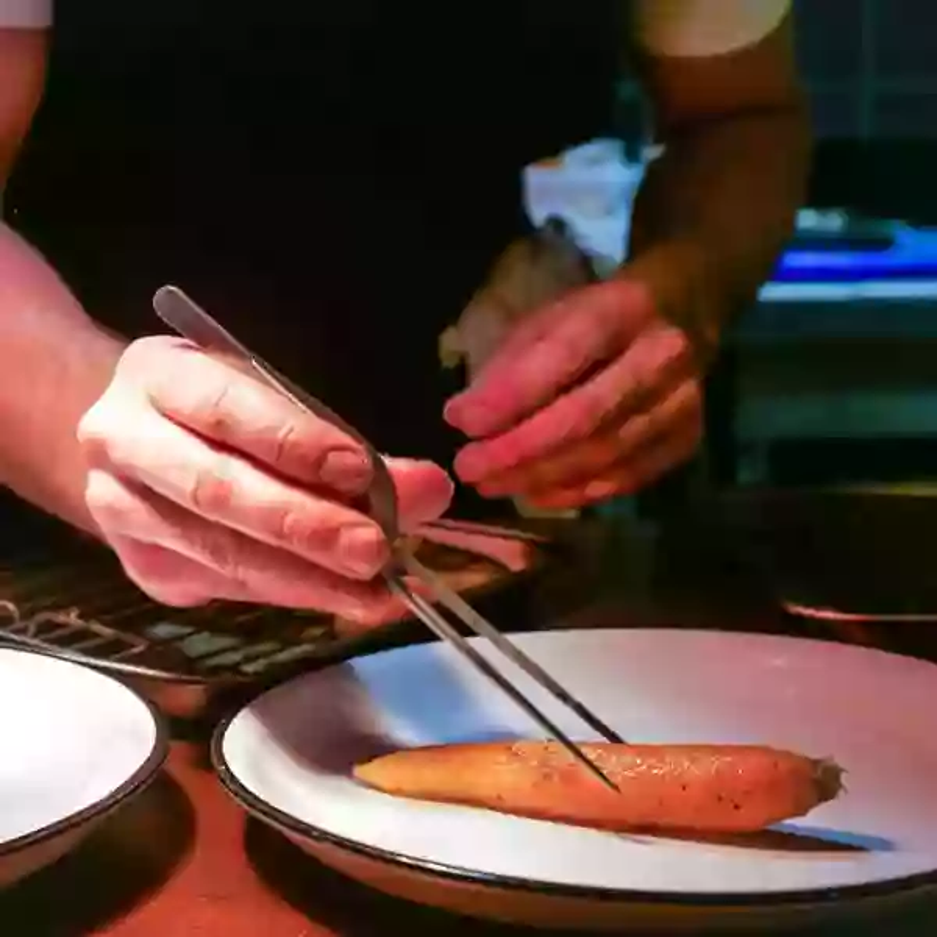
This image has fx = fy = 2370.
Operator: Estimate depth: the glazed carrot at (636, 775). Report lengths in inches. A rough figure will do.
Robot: 28
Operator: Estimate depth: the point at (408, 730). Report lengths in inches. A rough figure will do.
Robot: 31
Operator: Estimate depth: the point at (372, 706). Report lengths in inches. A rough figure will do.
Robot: 31
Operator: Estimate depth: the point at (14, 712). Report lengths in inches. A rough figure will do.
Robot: 30
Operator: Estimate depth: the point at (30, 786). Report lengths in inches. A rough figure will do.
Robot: 28
